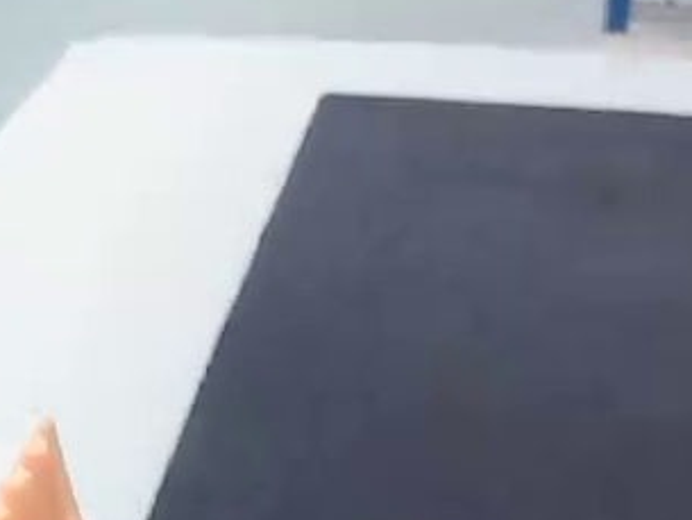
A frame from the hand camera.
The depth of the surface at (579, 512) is 56.5 centimetres.
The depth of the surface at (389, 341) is 69.0 centimetres.
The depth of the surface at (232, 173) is 87.9 centimetres.
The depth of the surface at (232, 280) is 75.2 centimetres.
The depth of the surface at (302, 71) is 104.4 centimetres.
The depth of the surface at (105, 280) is 75.5 centimetres.
